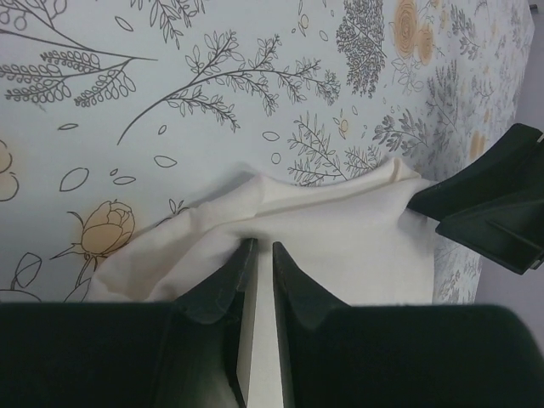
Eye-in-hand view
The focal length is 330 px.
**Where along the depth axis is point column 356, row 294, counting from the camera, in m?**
0.216 metres

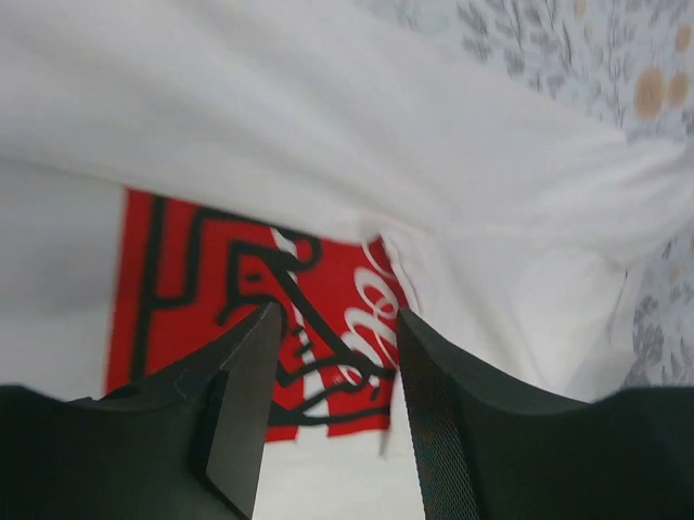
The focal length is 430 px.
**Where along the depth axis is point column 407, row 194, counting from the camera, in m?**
0.241 metres

